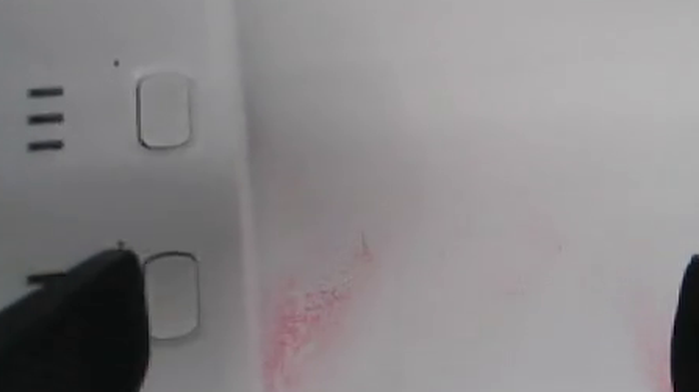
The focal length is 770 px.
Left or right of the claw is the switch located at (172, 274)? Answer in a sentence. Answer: It's left for the switch located at (172, 274).
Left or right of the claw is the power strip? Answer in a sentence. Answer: It's left for the power strip.
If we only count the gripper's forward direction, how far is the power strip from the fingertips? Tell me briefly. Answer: Estimated 6.5 centimeters.
